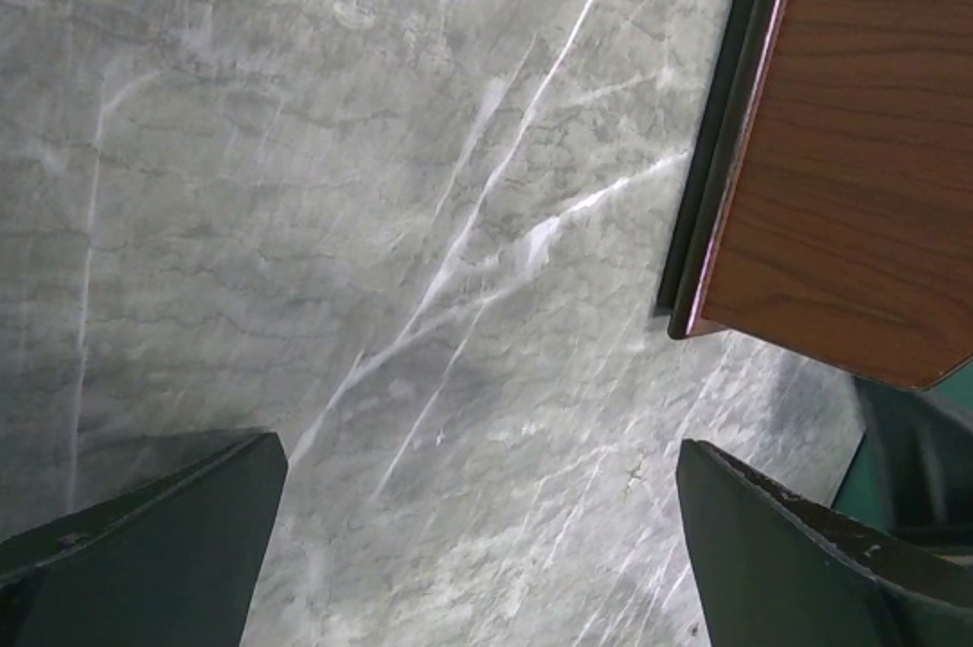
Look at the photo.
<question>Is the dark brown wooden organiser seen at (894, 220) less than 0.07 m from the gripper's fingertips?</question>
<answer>nope</answer>
